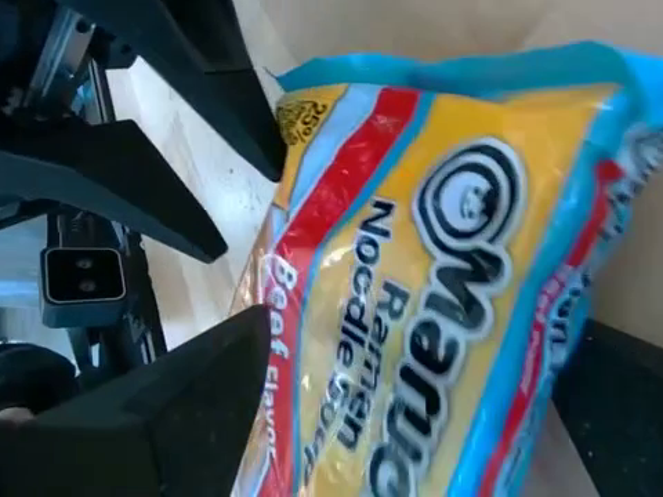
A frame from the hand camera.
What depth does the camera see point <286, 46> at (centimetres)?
It's 18.7cm away.
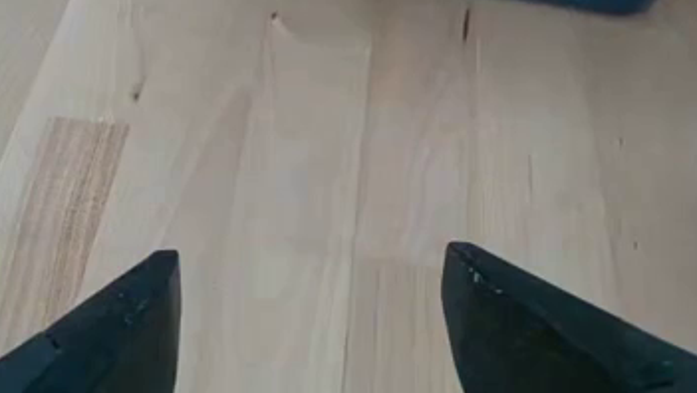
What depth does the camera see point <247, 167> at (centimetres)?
It's 25.3cm away.
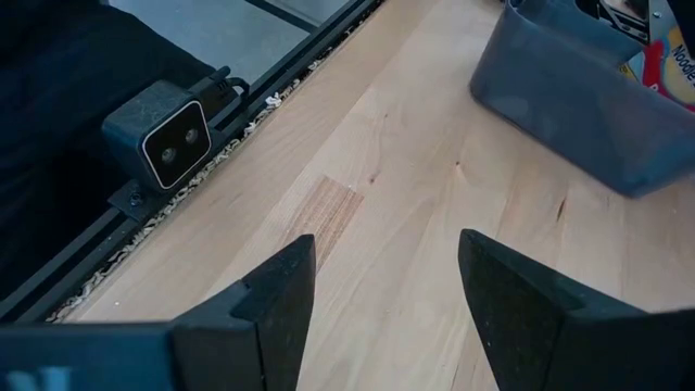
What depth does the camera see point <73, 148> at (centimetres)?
It's 22.5cm away.
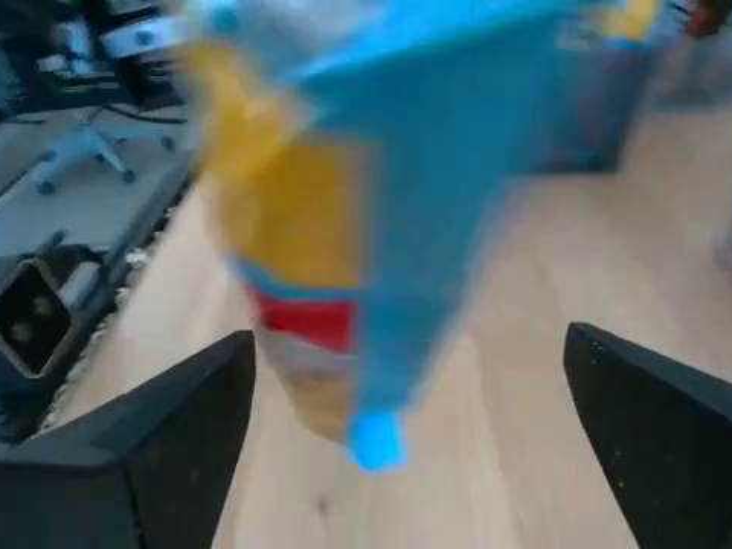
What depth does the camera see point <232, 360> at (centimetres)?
It's 9.2cm away.
